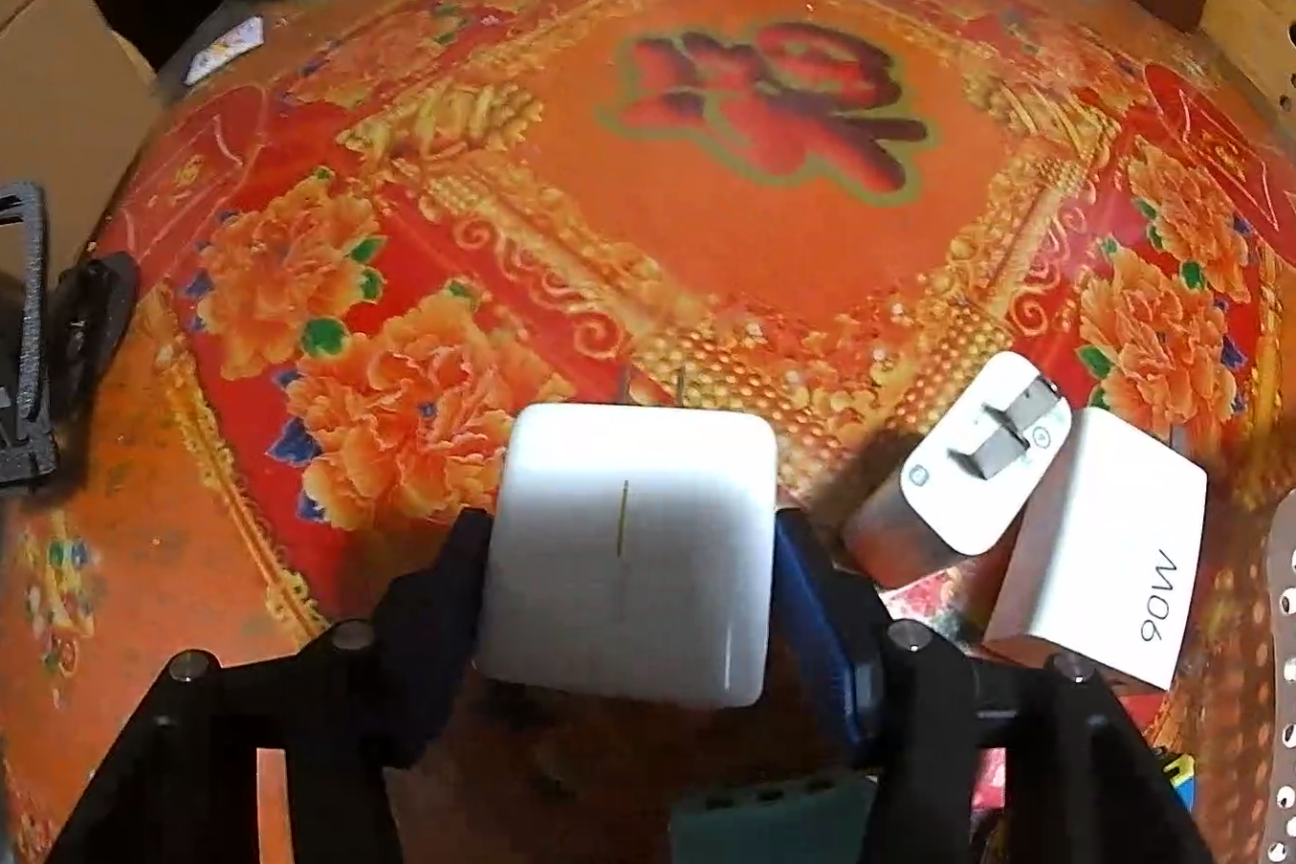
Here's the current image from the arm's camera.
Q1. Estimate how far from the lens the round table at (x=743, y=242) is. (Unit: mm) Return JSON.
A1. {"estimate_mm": 181}

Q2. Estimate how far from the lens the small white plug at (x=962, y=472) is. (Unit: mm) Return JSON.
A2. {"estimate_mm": 94}

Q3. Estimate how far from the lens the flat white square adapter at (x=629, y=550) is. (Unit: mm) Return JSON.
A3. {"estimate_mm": 99}

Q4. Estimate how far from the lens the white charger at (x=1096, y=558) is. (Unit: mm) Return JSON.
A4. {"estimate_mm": 93}

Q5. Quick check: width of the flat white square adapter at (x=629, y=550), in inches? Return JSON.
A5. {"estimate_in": 2.0}

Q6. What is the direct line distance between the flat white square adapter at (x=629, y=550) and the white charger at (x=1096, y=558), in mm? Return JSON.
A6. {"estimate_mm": 101}

